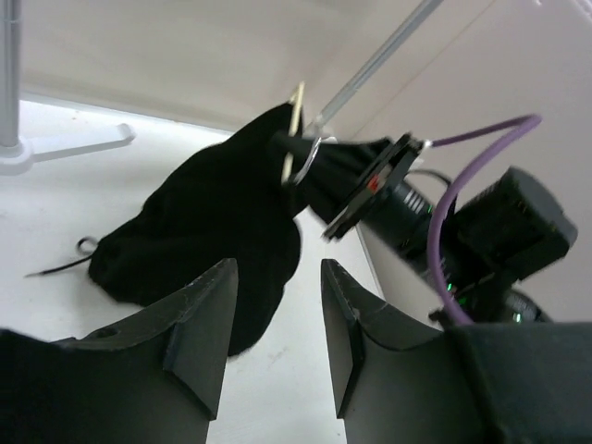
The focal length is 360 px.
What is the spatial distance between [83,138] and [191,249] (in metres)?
0.317

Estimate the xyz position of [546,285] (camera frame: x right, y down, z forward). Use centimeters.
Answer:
(41.4, 9.7, 59.9)

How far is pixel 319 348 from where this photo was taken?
65.8cm

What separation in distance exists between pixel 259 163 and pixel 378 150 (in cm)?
12.5

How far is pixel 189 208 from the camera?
0.414m

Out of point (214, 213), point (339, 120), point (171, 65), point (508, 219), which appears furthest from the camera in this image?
point (339, 120)

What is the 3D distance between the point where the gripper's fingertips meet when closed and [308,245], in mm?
612

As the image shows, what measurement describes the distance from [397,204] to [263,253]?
160mm

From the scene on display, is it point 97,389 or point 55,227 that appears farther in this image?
point 55,227

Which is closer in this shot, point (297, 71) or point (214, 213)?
point (214, 213)

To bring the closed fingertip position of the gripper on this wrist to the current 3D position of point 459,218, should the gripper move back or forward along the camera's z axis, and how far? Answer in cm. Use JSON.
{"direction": "forward", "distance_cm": 14.2}

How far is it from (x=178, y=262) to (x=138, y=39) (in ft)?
1.221

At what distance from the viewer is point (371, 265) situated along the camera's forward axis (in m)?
0.841

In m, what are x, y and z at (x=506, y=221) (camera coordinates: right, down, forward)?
(0.153, -0.004, 0.265)

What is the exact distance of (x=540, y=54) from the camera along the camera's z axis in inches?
24.00

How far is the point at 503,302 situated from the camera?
288mm

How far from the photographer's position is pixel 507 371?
32 millimetres

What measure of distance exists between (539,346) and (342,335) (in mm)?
60

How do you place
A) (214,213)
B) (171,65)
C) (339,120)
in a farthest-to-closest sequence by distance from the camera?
(339,120), (171,65), (214,213)

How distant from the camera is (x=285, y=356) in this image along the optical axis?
612 millimetres

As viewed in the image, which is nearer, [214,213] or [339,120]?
[214,213]

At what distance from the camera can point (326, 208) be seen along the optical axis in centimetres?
30.9

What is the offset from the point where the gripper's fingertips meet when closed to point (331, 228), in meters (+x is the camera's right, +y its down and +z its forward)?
(0.035, -0.016, 0.168)

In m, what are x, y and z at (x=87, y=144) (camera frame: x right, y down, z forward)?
(-0.336, -0.131, 0.571)

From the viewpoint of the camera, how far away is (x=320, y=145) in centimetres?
31.2

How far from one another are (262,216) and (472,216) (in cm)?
20.5

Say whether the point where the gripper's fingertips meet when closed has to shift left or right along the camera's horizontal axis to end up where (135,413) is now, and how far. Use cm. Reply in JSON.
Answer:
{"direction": "left", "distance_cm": 2.1}
